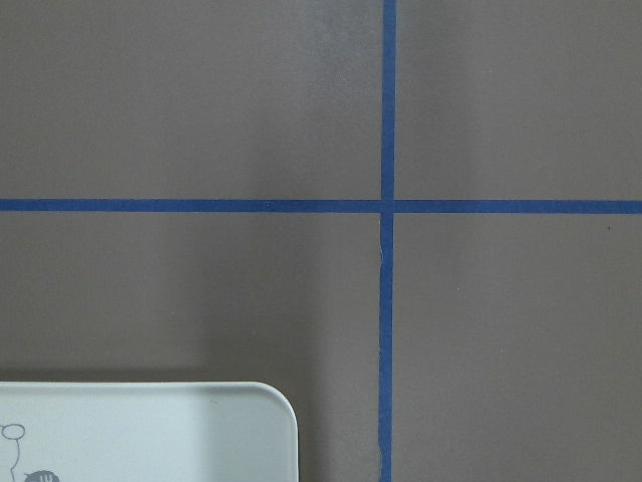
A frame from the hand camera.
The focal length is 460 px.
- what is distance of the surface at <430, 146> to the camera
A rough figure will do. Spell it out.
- three hundred fifty-eight millimetres
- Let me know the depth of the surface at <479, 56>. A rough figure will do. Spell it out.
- three hundred fifty-eight millimetres
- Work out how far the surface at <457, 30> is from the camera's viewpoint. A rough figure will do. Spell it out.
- three hundred sixty millimetres
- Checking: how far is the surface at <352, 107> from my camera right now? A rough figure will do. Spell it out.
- three hundred sixty-two millimetres
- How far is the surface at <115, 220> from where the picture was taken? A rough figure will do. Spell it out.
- three hundred seventy millimetres
